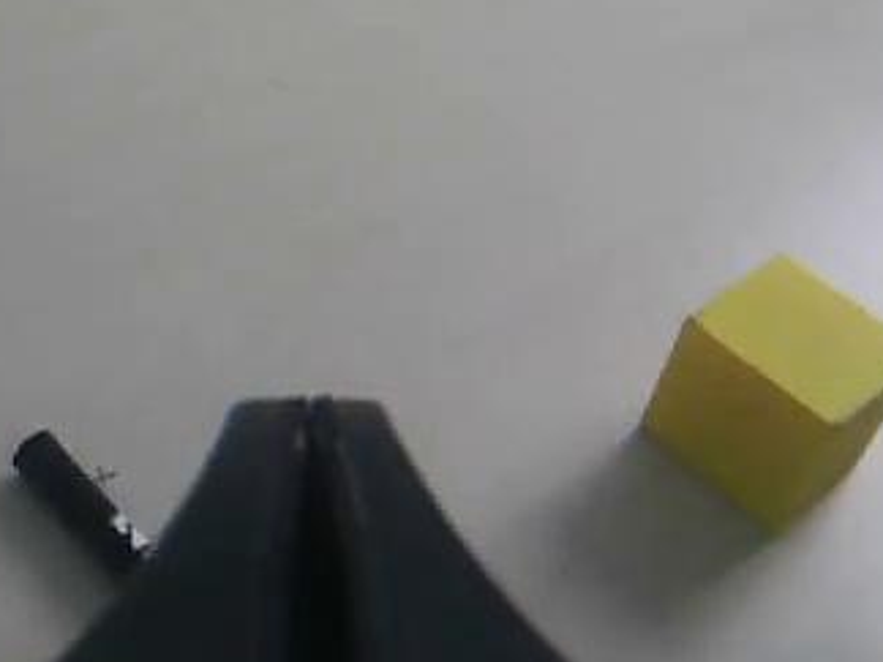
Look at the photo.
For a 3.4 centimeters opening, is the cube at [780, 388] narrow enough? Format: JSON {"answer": false}
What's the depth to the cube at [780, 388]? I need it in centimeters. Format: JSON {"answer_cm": 45}
